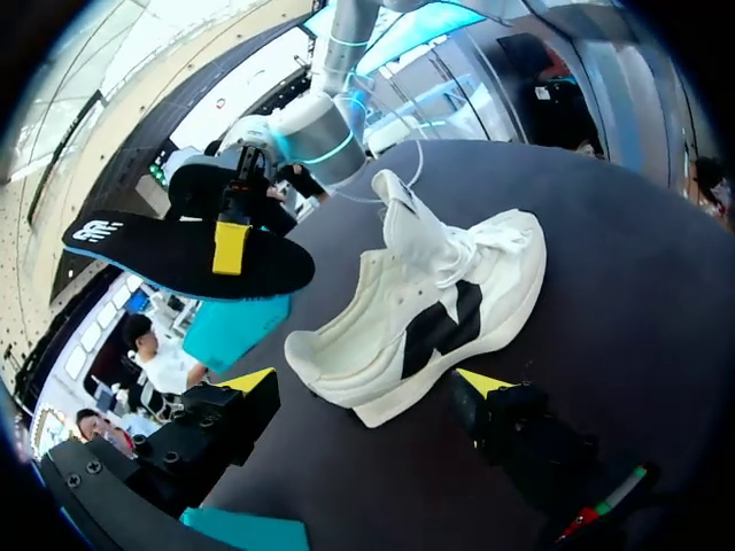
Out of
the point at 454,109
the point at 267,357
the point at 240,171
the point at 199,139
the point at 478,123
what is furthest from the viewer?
the point at 199,139

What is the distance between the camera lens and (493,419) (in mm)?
65

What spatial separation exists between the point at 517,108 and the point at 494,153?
1.561 meters

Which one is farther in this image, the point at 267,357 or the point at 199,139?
the point at 199,139

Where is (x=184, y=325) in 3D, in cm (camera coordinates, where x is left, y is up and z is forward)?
(306.5, -74.7, 323.8)

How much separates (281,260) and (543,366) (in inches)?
9.50

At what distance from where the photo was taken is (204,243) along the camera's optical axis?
160 millimetres

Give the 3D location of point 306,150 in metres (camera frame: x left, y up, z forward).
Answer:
(0.085, 0.187, 0.306)

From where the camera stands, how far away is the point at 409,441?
192 millimetres

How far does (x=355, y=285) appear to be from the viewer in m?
0.428

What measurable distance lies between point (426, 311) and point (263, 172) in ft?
0.628

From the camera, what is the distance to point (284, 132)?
0.925 feet

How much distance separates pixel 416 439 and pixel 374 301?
0.459 feet

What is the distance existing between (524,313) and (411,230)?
0.454ft

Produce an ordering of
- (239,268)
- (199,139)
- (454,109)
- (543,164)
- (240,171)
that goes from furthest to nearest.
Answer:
(199,139)
(454,109)
(543,164)
(240,171)
(239,268)

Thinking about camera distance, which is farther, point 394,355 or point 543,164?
point 543,164

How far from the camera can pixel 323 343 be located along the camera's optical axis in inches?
8.47

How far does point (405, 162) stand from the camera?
2.350ft

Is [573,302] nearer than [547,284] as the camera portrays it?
Yes

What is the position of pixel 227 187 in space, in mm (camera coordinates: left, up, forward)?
(130, 88, 191)

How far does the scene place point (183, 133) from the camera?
416.6cm

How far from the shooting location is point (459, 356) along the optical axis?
0.666 feet

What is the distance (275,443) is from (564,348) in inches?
14.89
